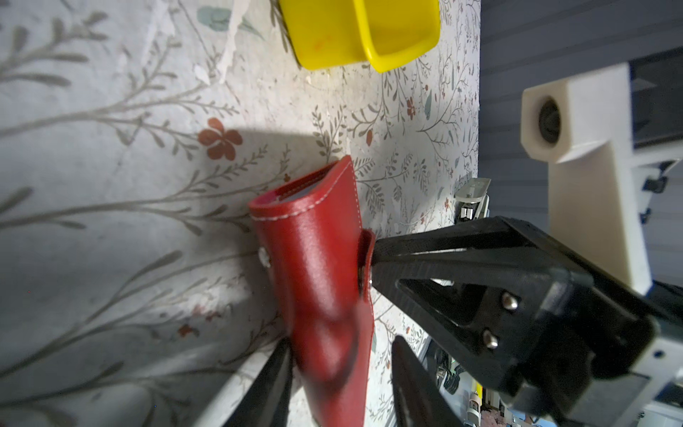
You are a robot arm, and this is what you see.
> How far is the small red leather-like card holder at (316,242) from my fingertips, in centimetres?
4.8
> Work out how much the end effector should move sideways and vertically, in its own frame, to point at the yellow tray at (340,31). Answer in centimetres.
right 0.1, up 10.4
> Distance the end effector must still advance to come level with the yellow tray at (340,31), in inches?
1.7
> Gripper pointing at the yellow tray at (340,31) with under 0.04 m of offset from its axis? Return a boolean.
false
